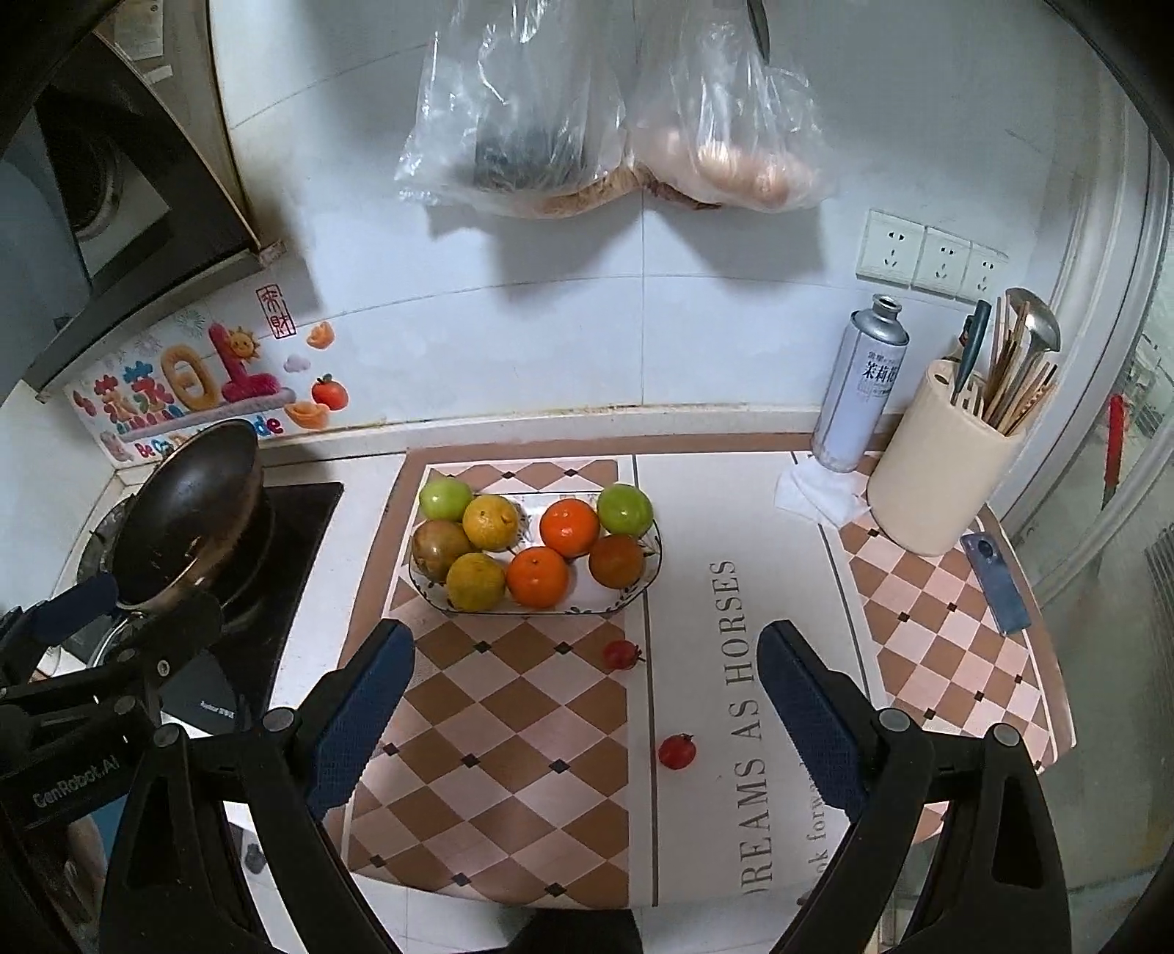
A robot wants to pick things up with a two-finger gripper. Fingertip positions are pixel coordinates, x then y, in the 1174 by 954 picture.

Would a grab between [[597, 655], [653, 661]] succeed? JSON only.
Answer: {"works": true}

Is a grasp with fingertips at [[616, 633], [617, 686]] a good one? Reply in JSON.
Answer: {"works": true}

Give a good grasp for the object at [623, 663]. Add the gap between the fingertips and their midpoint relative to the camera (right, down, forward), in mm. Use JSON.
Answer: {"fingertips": [[624, 681], [625, 638]], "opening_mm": 46, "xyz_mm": [40, 156, 422]}

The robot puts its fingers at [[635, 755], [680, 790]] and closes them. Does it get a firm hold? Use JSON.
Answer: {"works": false, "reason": "slips"}

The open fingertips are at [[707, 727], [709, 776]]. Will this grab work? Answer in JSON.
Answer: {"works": false, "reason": "misses"}

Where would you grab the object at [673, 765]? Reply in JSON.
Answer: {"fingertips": [[652, 736], [698, 770]]}

